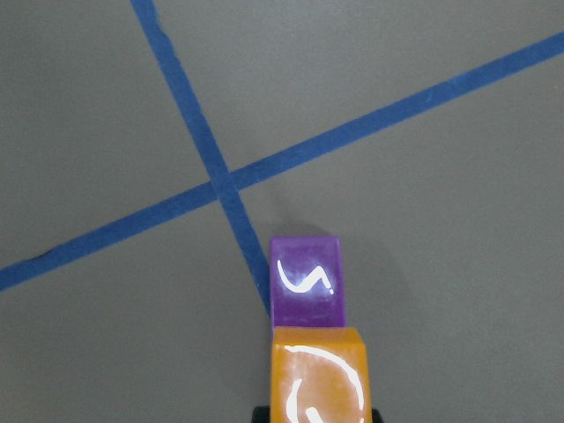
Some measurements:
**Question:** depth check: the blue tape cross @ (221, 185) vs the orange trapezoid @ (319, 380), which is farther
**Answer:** The blue tape cross

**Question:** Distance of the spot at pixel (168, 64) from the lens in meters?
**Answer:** 0.199 metres

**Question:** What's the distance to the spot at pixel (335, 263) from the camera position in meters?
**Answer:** 0.180 metres

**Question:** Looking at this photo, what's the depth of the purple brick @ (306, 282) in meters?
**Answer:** 0.179 metres

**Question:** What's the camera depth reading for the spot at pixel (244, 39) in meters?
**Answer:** 0.200 metres

